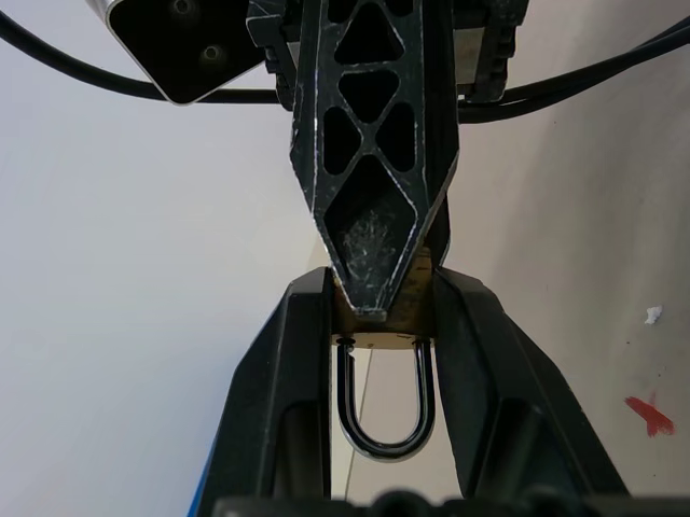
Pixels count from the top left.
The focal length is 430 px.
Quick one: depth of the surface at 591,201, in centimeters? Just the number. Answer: 19.1
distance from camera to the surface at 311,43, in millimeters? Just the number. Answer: 76
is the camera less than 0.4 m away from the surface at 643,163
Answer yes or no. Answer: Yes.
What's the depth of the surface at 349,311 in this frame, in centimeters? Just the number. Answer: 7.9
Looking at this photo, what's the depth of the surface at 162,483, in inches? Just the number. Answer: 22.0
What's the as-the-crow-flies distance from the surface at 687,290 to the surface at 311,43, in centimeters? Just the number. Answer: 13.8
